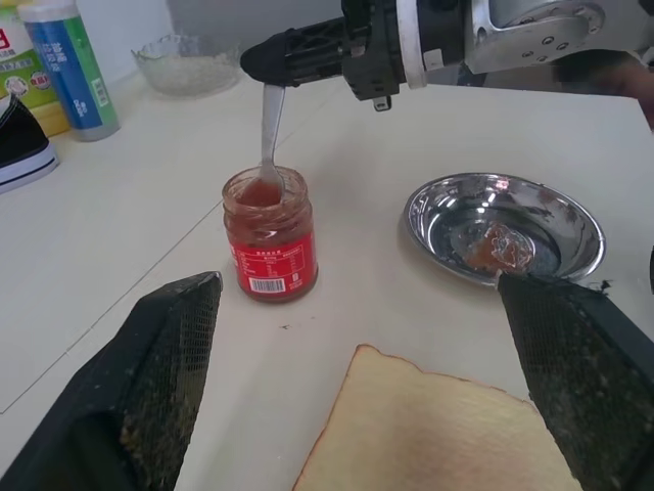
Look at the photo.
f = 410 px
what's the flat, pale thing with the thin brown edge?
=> it's a slice of bread.
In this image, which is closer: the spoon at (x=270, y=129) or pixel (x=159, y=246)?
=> spoon at (x=270, y=129)
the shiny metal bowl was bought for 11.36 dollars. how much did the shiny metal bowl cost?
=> 11.36 dollars
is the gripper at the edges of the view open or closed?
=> wide open
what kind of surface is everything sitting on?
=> it's all on a plain white tabletop.
